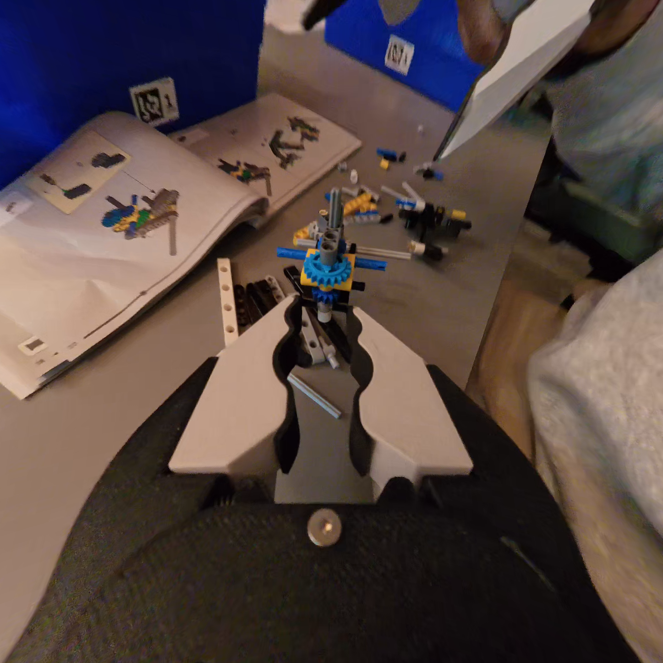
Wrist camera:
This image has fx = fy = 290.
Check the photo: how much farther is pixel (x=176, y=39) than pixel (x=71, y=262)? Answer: 4 cm.
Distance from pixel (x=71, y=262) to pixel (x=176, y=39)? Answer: 19 cm.
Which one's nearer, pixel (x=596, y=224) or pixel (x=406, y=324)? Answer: Pixel (x=406, y=324).
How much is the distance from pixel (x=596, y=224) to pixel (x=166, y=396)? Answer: 50 cm.
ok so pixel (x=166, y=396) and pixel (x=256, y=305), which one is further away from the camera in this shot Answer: Pixel (x=256, y=305).
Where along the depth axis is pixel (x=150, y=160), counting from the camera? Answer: 20 cm.
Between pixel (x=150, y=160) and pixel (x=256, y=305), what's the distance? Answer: 13 cm.
